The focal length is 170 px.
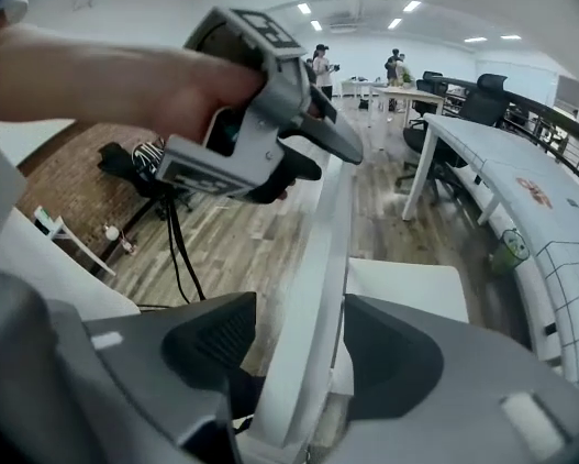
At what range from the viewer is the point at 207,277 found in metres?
1.140

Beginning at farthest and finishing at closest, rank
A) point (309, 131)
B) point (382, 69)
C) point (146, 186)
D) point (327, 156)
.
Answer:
point (382, 69), point (327, 156), point (146, 186), point (309, 131)

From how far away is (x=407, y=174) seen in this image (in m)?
1.489

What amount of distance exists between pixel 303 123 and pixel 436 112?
2582mm

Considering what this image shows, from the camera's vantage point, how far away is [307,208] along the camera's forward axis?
56.39 inches

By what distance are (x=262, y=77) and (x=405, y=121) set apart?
12.315 ft

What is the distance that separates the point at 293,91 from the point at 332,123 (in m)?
0.057

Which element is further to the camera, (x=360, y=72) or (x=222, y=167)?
(x=360, y=72)

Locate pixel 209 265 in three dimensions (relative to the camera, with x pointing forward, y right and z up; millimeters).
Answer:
(1207, -608, -260)

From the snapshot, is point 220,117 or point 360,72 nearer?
point 220,117

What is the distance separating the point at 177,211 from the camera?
1806 millimetres

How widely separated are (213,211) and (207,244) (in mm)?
454

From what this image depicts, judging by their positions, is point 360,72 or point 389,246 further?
point 360,72

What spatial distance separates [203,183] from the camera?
3.86 inches

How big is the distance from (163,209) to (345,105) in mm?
5083

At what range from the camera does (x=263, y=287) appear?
1025 millimetres

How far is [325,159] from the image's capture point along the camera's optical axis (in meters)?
1.977

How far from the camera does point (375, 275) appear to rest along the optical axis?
1.649ft

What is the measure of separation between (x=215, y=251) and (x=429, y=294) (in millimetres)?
1350

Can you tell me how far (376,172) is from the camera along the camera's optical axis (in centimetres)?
160.7

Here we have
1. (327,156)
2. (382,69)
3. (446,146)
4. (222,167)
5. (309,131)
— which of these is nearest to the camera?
(222,167)

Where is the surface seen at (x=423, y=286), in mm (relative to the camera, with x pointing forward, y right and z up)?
(429, 420, -182)

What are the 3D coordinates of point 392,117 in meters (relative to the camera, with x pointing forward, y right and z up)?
(2.980, 2.433, 2.693)
